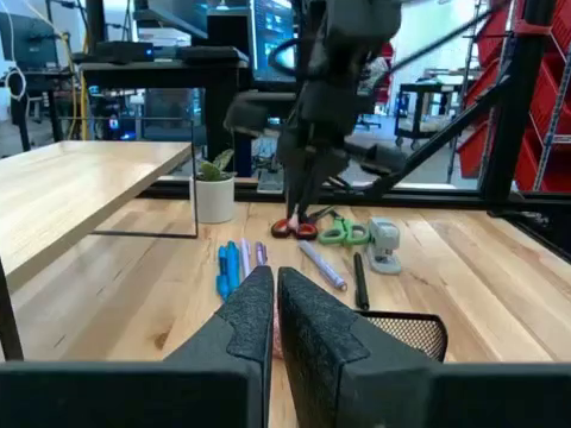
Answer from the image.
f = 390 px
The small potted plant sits 0.636 m from the camera.
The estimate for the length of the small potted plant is 0.103 m.
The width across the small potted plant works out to 0.067 m.
